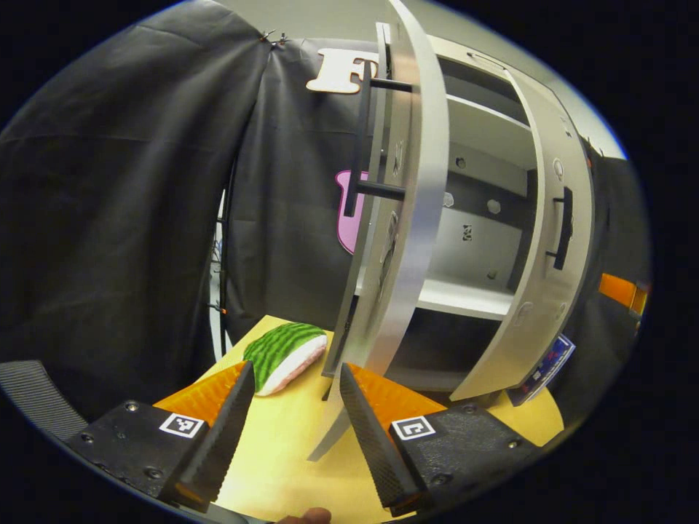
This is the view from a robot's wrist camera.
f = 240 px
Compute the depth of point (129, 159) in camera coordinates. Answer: 25.8 centimetres, roughly.
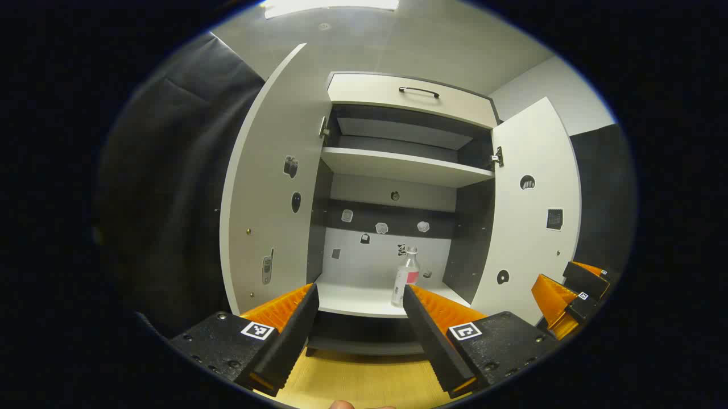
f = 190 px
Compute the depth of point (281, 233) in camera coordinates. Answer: 25.8 centimetres, roughly.
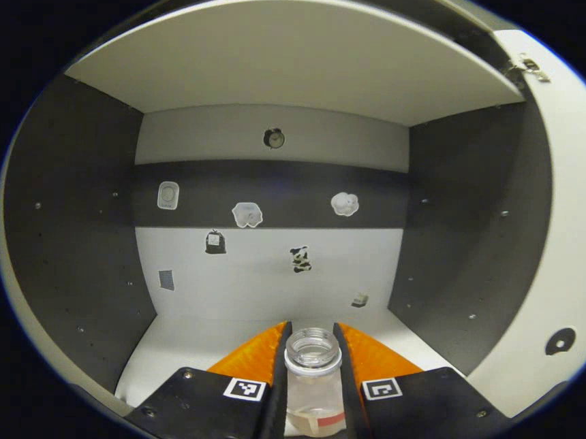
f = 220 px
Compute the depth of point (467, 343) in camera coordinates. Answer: 16.9 centimetres, roughly.
